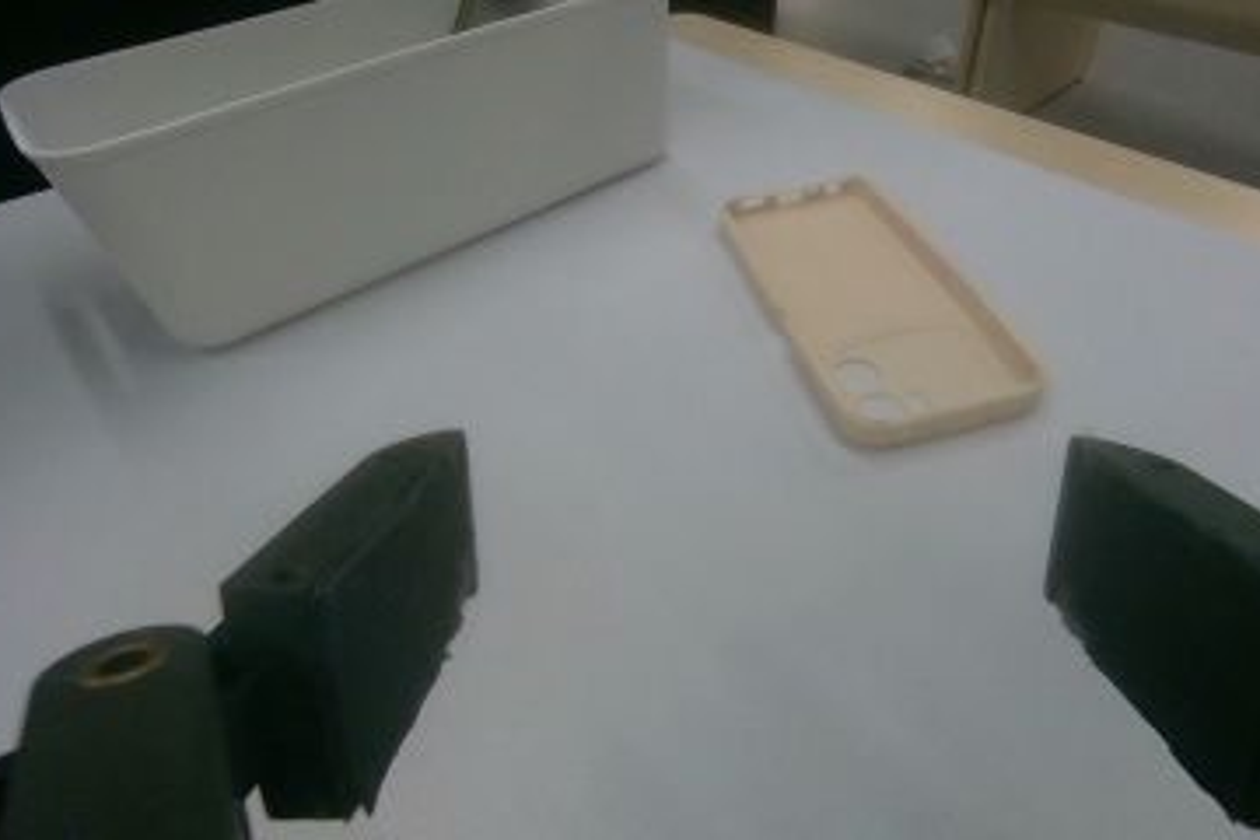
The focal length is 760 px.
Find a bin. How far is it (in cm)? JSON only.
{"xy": [355, 159], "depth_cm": 31.1}
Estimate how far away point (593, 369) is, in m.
0.307
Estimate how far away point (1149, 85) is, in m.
2.038
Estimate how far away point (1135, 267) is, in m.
0.340
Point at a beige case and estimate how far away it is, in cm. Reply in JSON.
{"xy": [880, 316], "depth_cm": 32.2}
